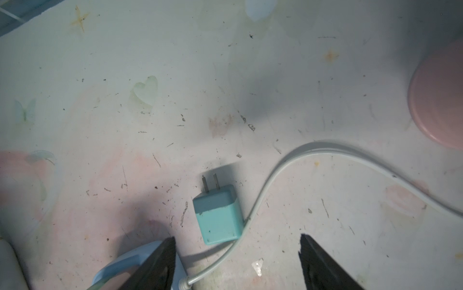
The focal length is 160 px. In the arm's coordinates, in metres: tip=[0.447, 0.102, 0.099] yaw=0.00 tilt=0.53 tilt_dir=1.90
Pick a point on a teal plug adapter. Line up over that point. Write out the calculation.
Teal plug adapter: at (218, 216)
Spot straight below the gripper: (248, 203)
Offset right in the picture ≈ -0.026 m
Offset up in the picture ≈ -0.007 m
Picture right, in the arm's axes = (cos(yaw), sin(yaw)) = (cos(0.00), sin(0.00)) = (1.000, 0.000)
Picture up, in the arm's axes = (-sin(yaw), cos(yaw)) = (0.000, 1.000)
Move = offset right × picture right + offset up × picture up = -0.026 × (1.000, 0.000) + (-0.007) × (0.000, 1.000) = (-0.026, -0.007) m
New position = tip + move = (0.447, 0.102) + (-0.026, -0.007) = (0.421, 0.095) m
Distance to move = √((-0.026)² + (-0.007)²) = 0.027 m
Lined up already (within 0.02 m)? 0.027 ≥ 0.02, so no
